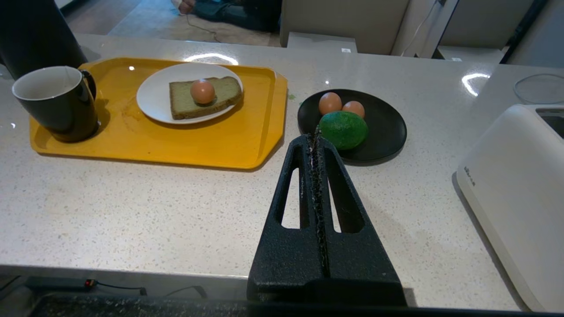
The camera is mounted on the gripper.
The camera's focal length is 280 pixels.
Query: What's the distance from my viewpoint to the point at x=171, y=161 (millimetres)?
Result: 452 millimetres
Query: distance camera the point at x=230, y=245
Report lengths in millimetres.
Result: 374 millimetres
Query: Is the point at x=460, y=30 out past 5000 millimetres from the camera? Answer yes or no.
Result: no
Query: Depth reading at the point at x=389, y=180 (millimetres)?
Result: 464 millimetres
Query: Which is farther from the spot the photo was taken from, the point at x=372, y=71 or the point at x=222, y=256?
Result: the point at x=372, y=71
Query: Can you measure the point at x=171, y=161 to the point at x=222, y=256 (millimetres)?
Result: 179 millimetres
Query: How far is the point at x=508, y=227 from where the picture was taken (millimetres)?
Result: 348 millimetres
